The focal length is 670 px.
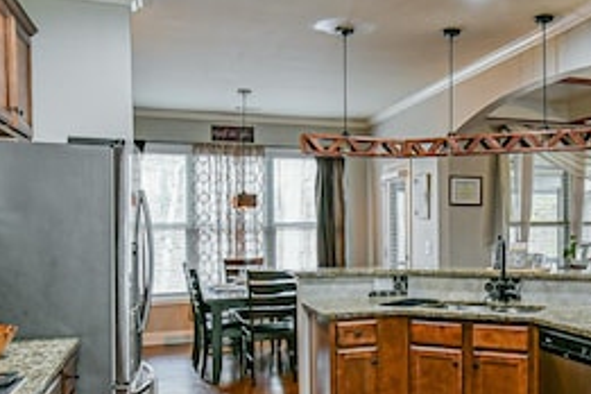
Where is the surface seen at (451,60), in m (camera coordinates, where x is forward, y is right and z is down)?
(5.65, 1.36, -1.17)

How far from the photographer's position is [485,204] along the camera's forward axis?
6.72 metres

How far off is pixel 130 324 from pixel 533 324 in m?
1.95

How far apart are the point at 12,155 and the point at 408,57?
3556mm

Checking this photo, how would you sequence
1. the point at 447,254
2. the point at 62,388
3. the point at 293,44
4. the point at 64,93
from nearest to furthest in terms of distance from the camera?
the point at 62,388
the point at 64,93
the point at 293,44
the point at 447,254

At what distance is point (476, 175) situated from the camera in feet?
21.9

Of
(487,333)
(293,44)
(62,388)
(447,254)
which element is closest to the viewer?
(62,388)

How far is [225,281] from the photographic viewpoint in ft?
27.0

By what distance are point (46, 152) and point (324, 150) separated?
1.93 m

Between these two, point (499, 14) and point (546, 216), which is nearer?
point (499, 14)

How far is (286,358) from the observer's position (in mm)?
6897

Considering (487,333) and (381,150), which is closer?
(487,333)

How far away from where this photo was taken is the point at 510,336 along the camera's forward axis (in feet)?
11.0

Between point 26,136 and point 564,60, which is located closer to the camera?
point 26,136

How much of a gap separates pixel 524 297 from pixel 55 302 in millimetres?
2587

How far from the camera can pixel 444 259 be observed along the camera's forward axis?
6483 millimetres

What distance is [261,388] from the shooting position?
5777 mm

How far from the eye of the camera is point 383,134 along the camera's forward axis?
331 inches

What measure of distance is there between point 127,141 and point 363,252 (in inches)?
200

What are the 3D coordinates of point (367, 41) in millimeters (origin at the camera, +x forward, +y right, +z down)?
(5260, 594, -1194)

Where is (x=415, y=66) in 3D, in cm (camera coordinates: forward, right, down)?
(599, 110, -116)

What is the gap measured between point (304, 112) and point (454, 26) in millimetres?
3772

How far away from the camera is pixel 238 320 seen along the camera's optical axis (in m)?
6.49
